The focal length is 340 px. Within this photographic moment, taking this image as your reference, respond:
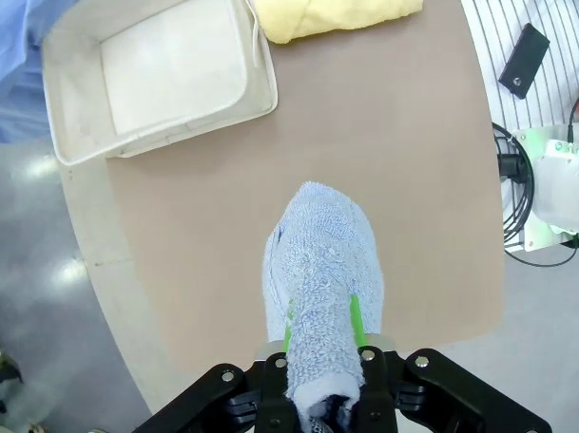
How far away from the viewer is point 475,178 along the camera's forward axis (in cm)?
43.8

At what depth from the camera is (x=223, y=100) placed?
46.1 centimetres

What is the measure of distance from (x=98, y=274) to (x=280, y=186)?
158.0cm

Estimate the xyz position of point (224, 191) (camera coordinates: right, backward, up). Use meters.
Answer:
(-0.095, -0.498, 0.037)

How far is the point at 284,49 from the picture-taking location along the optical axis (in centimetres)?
43.8

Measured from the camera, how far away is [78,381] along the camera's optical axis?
6.378 feet

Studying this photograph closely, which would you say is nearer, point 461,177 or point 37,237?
point 461,177

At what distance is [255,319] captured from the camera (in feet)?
1.774

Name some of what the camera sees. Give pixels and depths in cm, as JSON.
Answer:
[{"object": "lavender-blue towel", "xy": [319, 267], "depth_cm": 14.7}]

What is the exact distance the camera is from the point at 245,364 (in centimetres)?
56.7

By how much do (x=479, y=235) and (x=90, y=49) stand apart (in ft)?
2.201

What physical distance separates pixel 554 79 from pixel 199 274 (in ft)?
2.506

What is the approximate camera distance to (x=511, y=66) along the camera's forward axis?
499mm

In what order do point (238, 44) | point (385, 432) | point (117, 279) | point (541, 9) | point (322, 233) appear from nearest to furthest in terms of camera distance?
1. point (385, 432)
2. point (322, 233)
3. point (238, 44)
4. point (541, 9)
5. point (117, 279)

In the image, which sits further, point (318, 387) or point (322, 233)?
point (322, 233)

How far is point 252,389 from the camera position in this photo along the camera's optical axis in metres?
0.098

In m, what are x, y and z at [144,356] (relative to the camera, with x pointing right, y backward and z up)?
(-0.828, -1.723, -0.794)

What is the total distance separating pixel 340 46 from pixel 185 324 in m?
0.509
